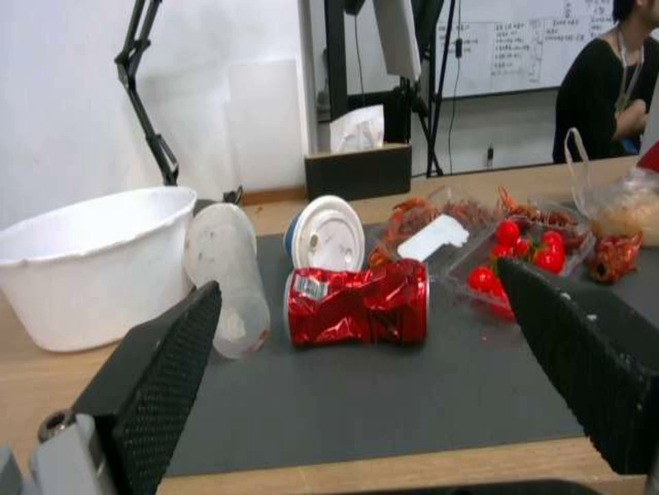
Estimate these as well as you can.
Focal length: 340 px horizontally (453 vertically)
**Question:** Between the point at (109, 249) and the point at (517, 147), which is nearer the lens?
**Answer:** The point at (109, 249).

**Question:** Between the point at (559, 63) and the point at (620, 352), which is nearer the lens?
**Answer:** The point at (620, 352).

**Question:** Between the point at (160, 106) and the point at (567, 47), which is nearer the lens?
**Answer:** The point at (160, 106).

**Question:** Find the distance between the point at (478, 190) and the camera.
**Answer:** 71.0 cm.

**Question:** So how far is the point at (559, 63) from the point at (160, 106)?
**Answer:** 280.8 cm.

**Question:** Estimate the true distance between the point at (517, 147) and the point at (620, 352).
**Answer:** 323.4 cm.

